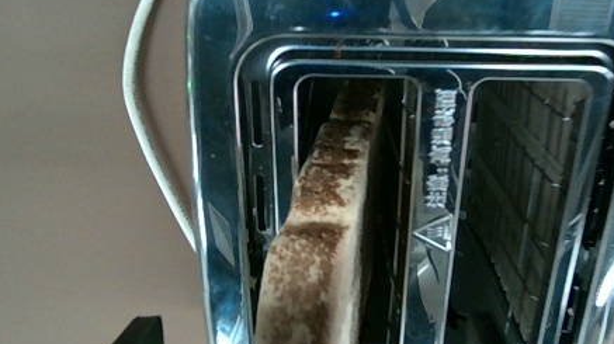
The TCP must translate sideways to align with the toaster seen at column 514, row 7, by 55 millimeters right.
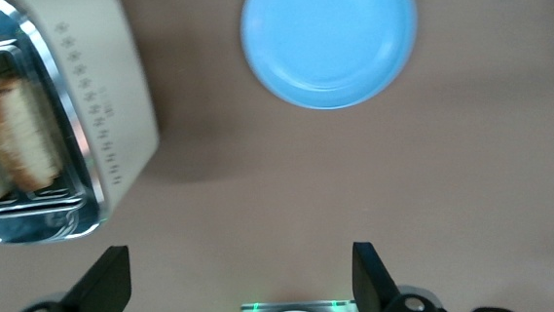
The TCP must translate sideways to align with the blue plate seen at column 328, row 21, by 83 millimeters right.
